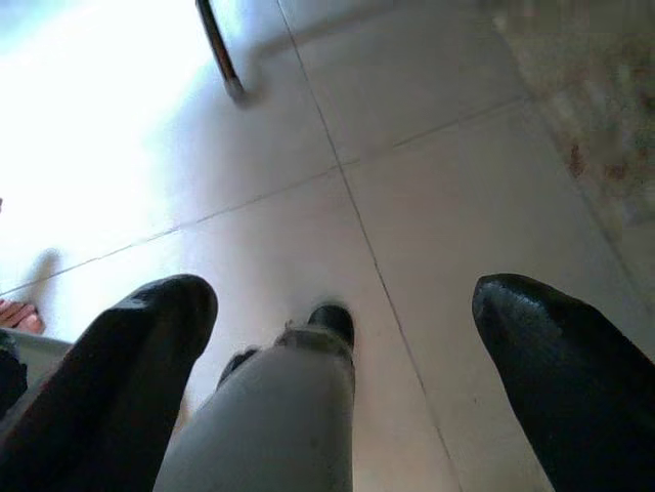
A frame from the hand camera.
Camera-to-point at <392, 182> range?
Roughly 65 cm
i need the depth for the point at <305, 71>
Roughly 68 cm
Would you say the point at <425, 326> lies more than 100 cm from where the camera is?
No
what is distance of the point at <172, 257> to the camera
Roughly 66 cm
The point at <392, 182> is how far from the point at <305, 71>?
Roughly 24 cm
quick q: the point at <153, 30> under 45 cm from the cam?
No
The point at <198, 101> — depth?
Roughly 69 cm
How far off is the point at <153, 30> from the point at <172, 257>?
Roughly 40 cm
